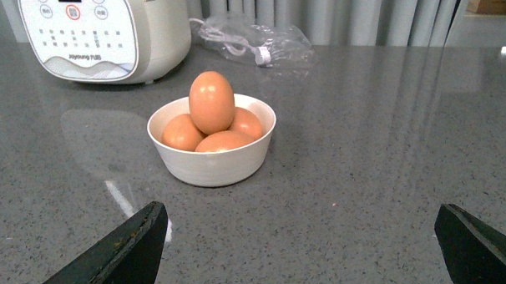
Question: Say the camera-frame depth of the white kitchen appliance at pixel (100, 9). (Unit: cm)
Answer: About 41.2 cm.

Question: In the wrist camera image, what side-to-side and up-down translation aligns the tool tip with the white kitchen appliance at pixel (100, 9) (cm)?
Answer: Left 21.8 cm, up 0.2 cm.

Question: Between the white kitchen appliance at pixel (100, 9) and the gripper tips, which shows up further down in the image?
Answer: The gripper tips.

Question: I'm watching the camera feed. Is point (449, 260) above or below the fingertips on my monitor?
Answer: Below.

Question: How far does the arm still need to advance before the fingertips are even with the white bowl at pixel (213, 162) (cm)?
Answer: About 14.9 cm.

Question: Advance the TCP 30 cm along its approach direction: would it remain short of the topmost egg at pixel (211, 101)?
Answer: No.

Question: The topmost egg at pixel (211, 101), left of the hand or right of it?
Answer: Left.

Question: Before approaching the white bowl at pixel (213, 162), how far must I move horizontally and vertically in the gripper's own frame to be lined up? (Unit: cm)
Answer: Left 5.3 cm, down 8.3 cm.

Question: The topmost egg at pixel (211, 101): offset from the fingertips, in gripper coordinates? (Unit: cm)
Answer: Left 5.8 cm, down 5.0 cm, forward 19.5 cm.

